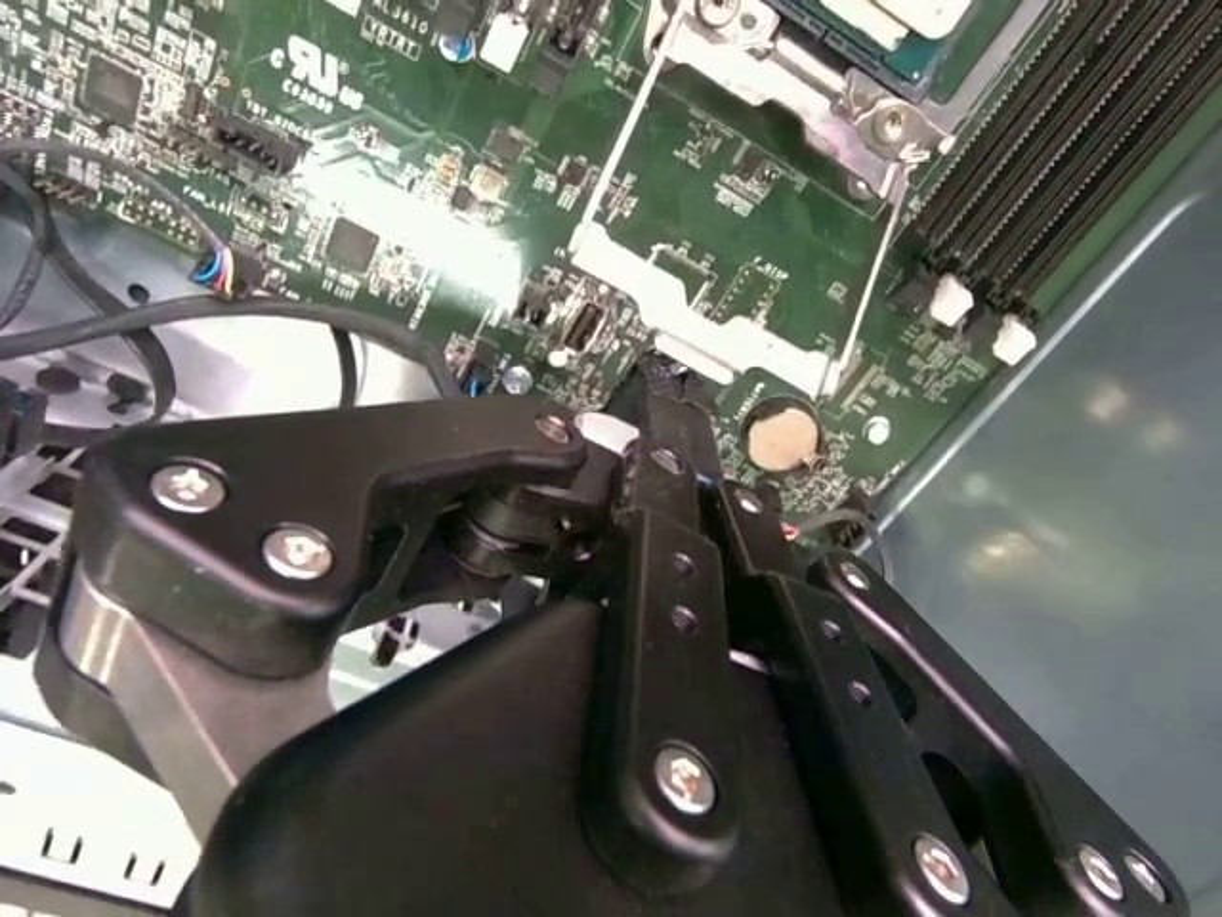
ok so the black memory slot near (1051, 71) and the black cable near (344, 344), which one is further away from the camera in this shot The black cable is the farther one.
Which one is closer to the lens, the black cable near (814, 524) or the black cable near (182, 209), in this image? Should be the black cable near (182, 209).
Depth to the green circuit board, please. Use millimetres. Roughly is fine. I'd say 179 millimeters.
